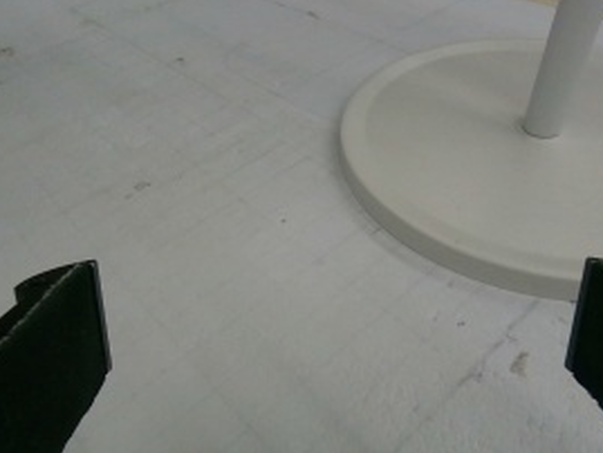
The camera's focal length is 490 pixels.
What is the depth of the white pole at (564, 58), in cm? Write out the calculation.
Physical size: about 1.8 cm
Endpoints: (546, 52), (584, 66)
Size in pixels = sqrt((584 - 546)^2 + (66 - 52)^2) = 40 px
Depth = focal length * physical size / size in pixels = 490 * 1.8 / 40 = 22.1 cm
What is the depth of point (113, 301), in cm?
20.9
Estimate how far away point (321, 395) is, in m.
0.173
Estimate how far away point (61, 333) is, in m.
0.079
